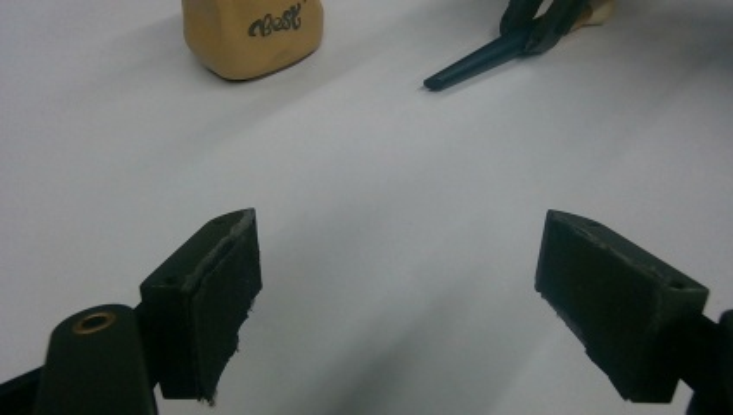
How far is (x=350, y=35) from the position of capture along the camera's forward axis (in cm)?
26.1

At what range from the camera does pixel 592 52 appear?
10.19 inches

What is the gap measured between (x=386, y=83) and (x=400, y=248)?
114 millimetres

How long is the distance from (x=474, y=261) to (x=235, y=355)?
0.107 meters

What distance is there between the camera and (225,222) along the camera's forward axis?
9.0 centimetres

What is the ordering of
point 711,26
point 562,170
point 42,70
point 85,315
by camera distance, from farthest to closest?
point 711,26 > point 42,70 > point 562,170 > point 85,315

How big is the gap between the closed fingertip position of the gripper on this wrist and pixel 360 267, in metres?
0.057

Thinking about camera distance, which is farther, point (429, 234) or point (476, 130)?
point (476, 130)

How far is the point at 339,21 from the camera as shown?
0.270 meters

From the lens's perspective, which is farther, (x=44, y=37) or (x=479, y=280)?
(x=44, y=37)

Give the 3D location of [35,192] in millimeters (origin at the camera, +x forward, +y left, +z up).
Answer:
(182, 162, 7)

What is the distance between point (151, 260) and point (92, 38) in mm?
184

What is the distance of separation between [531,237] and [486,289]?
3.7 cm

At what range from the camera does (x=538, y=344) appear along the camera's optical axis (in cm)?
15.0

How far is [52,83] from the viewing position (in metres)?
0.225

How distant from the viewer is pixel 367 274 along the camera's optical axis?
0.539 feet

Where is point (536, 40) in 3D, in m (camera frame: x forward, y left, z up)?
(0.236, -0.108, 0.106)

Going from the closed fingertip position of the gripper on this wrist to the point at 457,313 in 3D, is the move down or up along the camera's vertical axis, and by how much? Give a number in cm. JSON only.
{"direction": "down", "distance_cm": 3.7}

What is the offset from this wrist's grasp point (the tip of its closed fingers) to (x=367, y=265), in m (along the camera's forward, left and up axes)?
(0.053, 0.009, -0.018)

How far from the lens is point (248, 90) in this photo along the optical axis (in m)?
0.227

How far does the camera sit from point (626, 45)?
26.5 centimetres

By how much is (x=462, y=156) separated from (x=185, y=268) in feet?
0.538

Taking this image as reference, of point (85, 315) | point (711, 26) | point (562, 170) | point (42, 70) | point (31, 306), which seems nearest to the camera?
point (85, 315)

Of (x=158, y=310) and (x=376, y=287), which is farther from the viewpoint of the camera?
(x=376, y=287)

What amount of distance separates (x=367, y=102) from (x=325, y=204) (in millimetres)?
76

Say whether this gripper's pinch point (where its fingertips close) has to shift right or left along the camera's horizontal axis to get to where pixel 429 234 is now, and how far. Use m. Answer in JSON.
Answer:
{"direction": "right", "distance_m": 0.020}

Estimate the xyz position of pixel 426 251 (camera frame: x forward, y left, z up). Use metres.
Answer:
(0.171, -0.027, -0.020)
